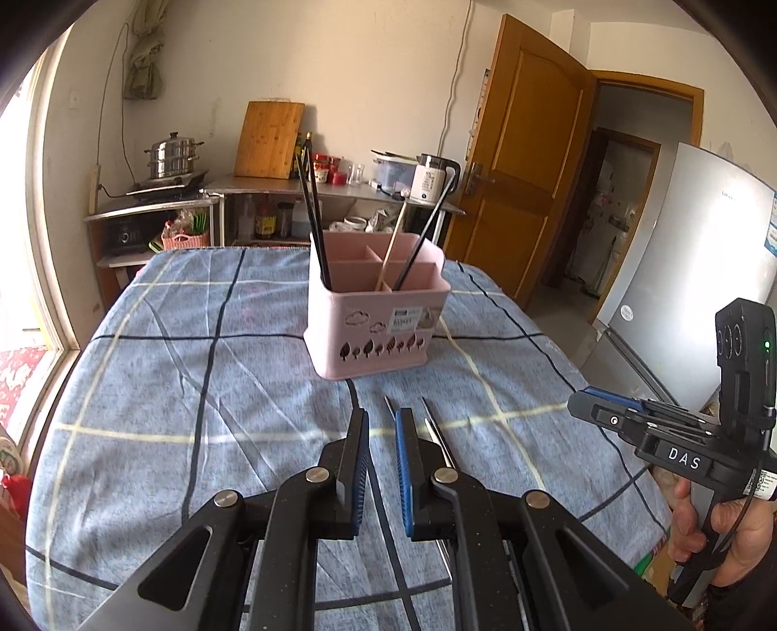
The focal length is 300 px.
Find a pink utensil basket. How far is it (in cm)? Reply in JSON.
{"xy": [360, 331], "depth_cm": 31.4}
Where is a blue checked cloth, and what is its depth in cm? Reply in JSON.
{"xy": [195, 393], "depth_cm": 26.8}
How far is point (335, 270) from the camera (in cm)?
30.2
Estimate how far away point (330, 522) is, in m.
0.066
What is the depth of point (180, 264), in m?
0.469
